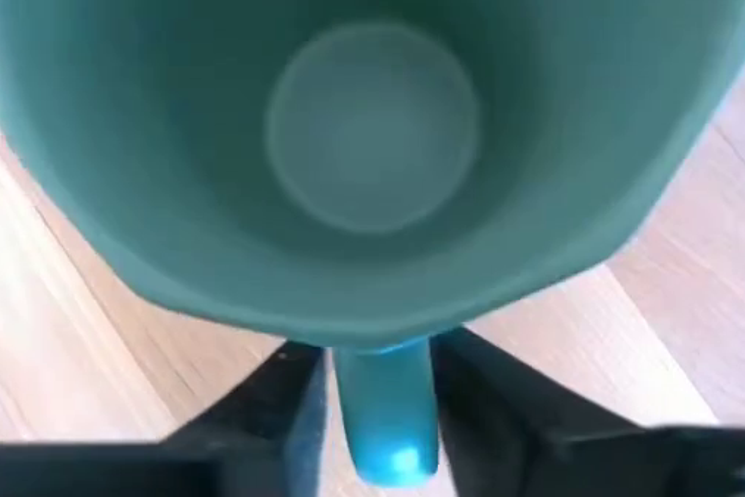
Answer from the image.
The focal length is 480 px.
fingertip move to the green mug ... Left: 0.8 centimeters; up: 3.4 centimeters; forward: 3.7 centimeters
